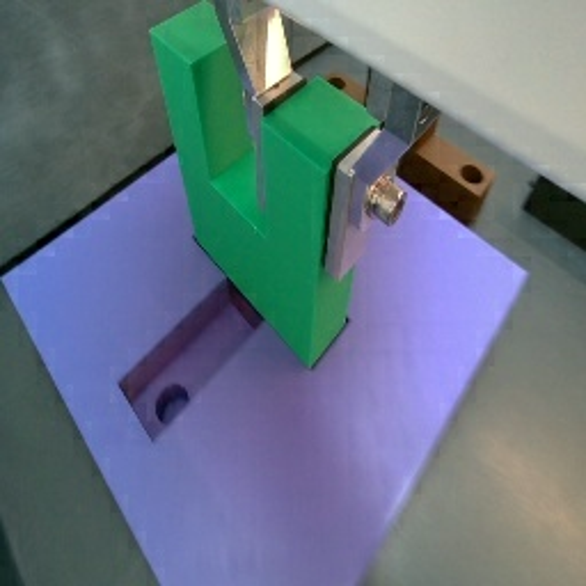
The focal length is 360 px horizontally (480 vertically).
nearer of the spot at x=115, y=362 and the spot at x=502, y=431: The spot at x=115, y=362.
the spot at x=143, y=557 camera distance: 19.5 cm.
camera-to-spot at x=387, y=394 distance: 18.3 cm.
the spot at x=108, y=69 distance to camera: 31.6 cm.
nearer of the spot at x=328, y=177 and the spot at x=24, y=465: The spot at x=328, y=177.
Distance (the spot at x=502, y=431, the spot at x=108, y=69): 37.8 cm.
Euclidean the spot at x=387, y=394–the spot at x=115, y=362: 14.4 cm.
